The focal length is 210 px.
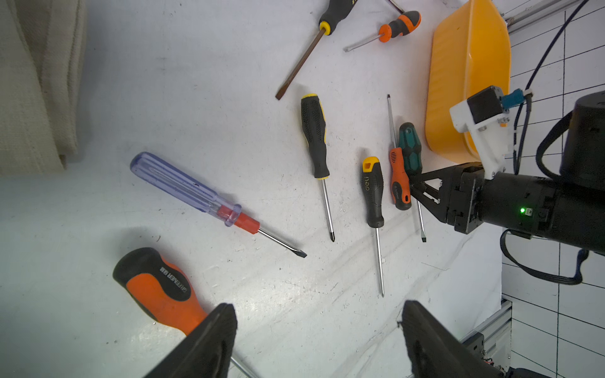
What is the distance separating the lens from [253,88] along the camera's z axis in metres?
0.205

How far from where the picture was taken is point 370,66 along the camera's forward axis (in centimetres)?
28.9

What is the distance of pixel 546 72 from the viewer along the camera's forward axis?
53.8 centimetres

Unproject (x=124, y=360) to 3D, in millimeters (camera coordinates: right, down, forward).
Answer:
(-139, 120, 158)

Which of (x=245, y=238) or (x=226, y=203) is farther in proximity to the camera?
(x=245, y=238)

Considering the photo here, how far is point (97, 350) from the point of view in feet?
0.493

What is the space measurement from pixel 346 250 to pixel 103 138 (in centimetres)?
25.1

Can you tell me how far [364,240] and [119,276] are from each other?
247 millimetres

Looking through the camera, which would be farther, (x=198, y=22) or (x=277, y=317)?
(x=277, y=317)

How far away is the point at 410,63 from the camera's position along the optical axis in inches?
13.17

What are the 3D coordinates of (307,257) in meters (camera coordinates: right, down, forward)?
(-0.004, 0.072, 0.241)

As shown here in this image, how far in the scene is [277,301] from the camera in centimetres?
22.2

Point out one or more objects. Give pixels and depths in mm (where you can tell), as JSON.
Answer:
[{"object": "big orange-and-black screwdriver", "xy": [156, 287], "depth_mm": 144}, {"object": "clear purple-handled screwdriver", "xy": [189, 193]}, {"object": "beige cloth", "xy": [35, 82]}]

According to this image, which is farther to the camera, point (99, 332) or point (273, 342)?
point (273, 342)

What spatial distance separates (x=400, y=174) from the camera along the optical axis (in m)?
0.299

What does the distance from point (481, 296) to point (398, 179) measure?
415 mm

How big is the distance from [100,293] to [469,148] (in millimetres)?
425

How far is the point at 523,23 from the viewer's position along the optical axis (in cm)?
56.9
